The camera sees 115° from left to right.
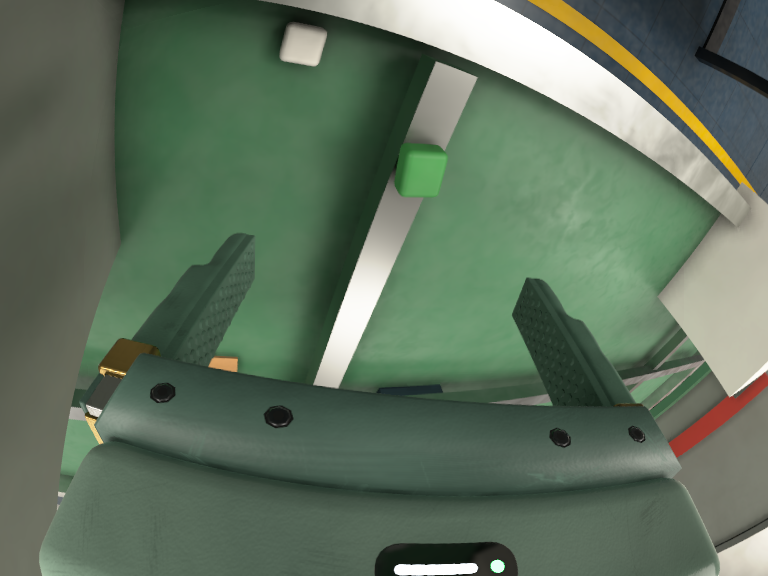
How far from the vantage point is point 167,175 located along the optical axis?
0.944ft

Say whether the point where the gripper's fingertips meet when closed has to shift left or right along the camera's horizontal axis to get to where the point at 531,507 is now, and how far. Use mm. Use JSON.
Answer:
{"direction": "right", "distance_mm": 19}

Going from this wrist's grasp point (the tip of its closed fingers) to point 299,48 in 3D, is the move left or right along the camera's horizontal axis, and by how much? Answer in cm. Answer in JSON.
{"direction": "left", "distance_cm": 6.3}

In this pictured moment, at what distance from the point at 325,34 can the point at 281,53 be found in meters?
0.034

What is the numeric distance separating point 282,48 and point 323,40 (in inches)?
1.18

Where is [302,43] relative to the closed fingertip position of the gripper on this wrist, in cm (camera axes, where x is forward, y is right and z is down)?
(7.6, -6.1, -16.9)

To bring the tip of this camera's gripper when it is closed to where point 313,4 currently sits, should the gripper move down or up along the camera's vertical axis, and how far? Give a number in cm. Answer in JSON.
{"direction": "up", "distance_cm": 17.1}

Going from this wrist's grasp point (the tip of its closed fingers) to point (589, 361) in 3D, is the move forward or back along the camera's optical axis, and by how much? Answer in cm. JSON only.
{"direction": "back", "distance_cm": 4.7}

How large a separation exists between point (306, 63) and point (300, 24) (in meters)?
0.030

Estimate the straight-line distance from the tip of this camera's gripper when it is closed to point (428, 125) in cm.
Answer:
16.9

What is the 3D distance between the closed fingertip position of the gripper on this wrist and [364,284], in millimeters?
222

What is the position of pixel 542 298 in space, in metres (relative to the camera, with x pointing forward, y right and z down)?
(0.138, 0.061, 0.004)

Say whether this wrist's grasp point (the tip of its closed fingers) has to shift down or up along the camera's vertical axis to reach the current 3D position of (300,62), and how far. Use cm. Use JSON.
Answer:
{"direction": "up", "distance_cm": 15.9}

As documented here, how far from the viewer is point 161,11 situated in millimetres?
193

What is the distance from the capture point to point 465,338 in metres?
0.585

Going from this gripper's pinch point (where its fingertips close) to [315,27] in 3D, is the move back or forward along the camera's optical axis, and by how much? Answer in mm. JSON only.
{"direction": "forward", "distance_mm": 73}

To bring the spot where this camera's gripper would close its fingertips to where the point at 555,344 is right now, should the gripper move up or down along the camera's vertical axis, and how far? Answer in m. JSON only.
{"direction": "down", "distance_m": 0.024}

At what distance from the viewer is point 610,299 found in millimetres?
636

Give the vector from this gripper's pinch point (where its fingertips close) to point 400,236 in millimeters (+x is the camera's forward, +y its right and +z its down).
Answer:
(189, 12, -42)

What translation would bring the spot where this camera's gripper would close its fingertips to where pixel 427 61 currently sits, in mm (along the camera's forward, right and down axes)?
(93, 29, -162)
